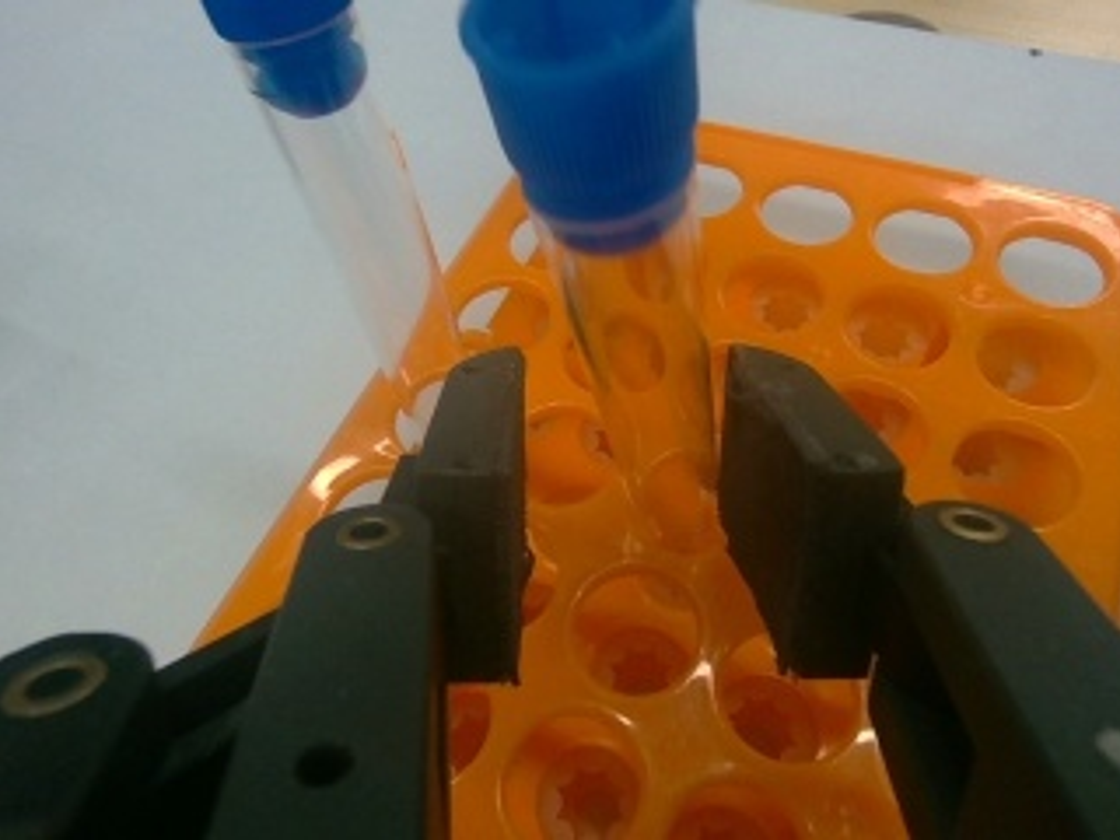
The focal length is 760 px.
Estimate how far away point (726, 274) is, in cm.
14.5
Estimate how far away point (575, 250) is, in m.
0.065
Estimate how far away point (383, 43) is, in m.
0.284
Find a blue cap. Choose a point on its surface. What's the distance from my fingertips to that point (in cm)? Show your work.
Where the fingertips would meet: pixel (629, 464), depth ≈ 11.2 cm
Blue cap: pixel (582, 61), depth ≈ 4.9 cm
Forward = object depth - fingertip depth = 4.9 - 11.2 = -6.3 cm
Right of the fingertips ≈ -0.8 cm
Down from the fingertips ≈ -3.0 cm
Straight-line distance = sqrt(forward^2 + right^2 + down^2) = sqrt((-6.3)^2 + (-0.8)^2 + (-3.0)^2) = 7.0 cm
